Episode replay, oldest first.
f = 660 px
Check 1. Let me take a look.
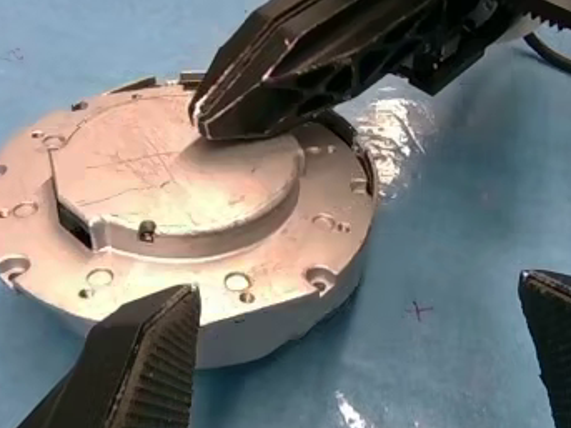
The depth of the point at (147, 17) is 0.27 m.
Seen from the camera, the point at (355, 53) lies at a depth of 0.16 m.
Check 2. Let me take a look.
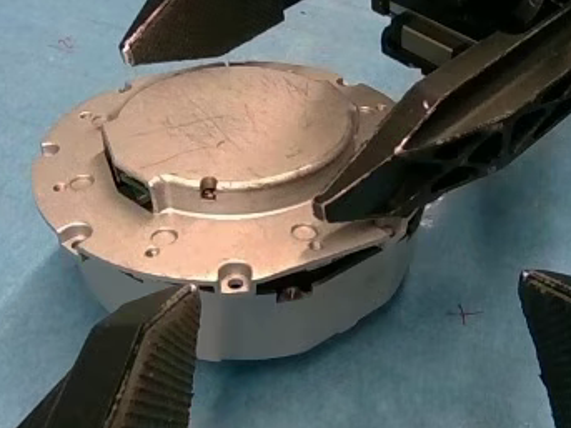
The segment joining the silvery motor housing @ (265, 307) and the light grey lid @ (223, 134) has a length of 0.04 m.
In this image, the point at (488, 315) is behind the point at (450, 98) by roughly 0.05 m.
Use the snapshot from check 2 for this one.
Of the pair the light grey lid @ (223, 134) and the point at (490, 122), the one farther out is the light grey lid @ (223, 134).
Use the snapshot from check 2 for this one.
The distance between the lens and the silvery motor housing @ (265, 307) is 0.14 m.
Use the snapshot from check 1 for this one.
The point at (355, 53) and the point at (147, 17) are 0.15 m apart.
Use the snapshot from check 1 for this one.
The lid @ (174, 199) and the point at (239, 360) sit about 0.04 m from each other.
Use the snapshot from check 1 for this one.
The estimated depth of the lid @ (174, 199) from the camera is 0.14 m.
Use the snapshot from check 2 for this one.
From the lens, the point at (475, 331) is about 0.17 m away.
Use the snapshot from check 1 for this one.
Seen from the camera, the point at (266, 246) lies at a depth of 0.15 m.
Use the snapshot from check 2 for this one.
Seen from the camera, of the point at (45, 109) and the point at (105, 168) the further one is the point at (45, 109).
